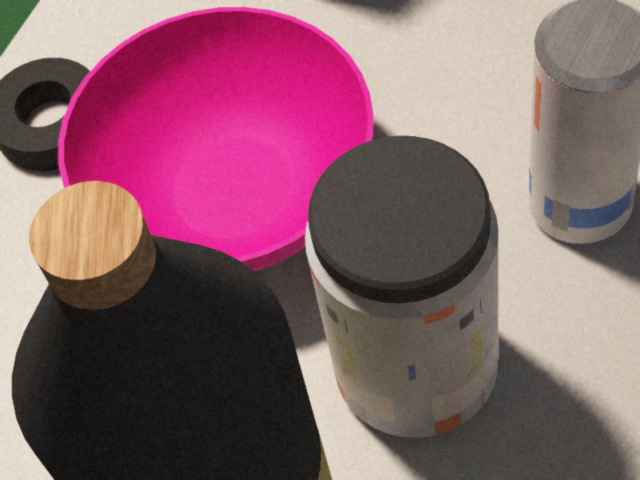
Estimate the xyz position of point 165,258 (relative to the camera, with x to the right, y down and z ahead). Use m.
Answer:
(-0.043, 0.005, 0.373)

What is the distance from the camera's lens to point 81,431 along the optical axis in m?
0.384

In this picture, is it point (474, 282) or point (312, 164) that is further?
point (312, 164)

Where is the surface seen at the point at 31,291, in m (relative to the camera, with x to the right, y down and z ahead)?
(-0.152, 0.027, 0.710)

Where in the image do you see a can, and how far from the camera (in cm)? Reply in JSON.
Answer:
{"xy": [585, 120], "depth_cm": 59.5}

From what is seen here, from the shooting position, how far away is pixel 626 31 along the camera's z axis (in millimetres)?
587

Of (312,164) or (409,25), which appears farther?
(409,25)

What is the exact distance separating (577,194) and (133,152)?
24.1cm

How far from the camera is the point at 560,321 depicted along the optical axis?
26.24 inches

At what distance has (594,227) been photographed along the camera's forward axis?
0.670 metres

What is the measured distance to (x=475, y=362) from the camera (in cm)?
59.5

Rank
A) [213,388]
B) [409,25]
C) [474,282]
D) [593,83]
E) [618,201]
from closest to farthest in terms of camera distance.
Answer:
[213,388] < [474,282] < [593,83] < [618,201] < [409,25]

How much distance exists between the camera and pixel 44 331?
1.245 ft

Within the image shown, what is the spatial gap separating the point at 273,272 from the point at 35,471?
15.5 cm

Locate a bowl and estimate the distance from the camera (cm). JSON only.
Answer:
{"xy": [219, 127], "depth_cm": 74.5}

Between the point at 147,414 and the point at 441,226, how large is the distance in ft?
0.624

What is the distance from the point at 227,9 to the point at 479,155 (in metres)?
0.155

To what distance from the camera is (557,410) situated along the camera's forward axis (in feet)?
2.107

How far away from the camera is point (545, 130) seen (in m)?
0.619
